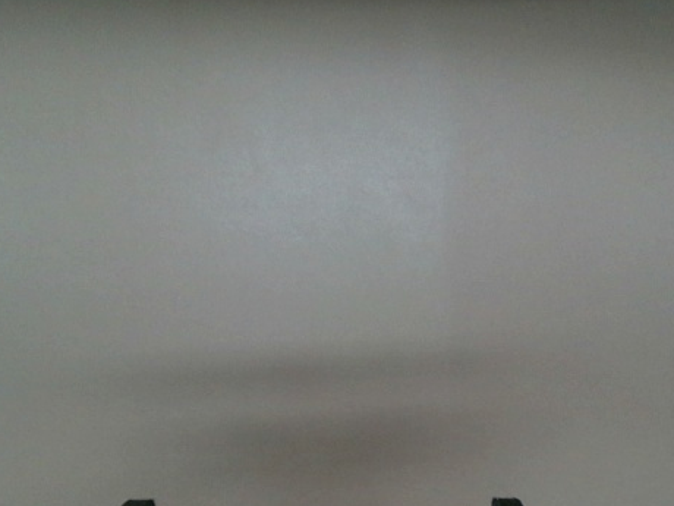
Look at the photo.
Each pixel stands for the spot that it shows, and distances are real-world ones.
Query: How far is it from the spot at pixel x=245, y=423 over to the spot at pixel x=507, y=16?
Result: Just about 0.493 m.
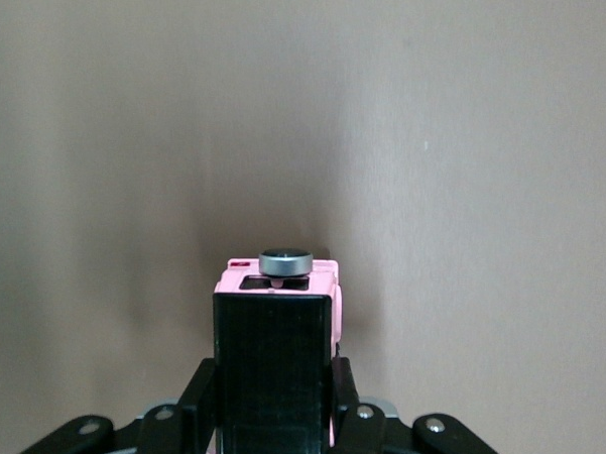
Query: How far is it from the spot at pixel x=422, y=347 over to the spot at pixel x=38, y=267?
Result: Just about 0.186 m.
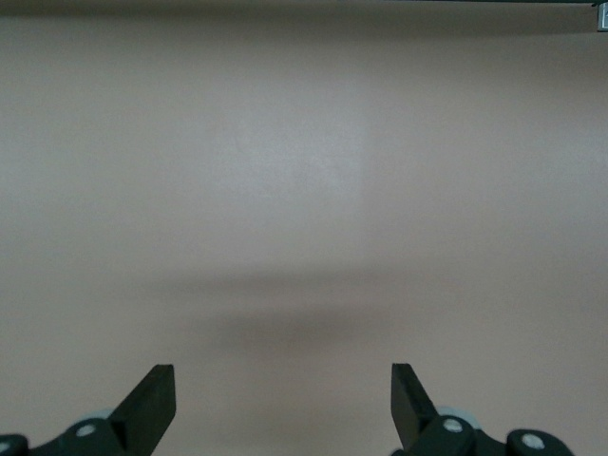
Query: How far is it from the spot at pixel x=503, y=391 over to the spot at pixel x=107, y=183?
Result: Just about 0.727 m.
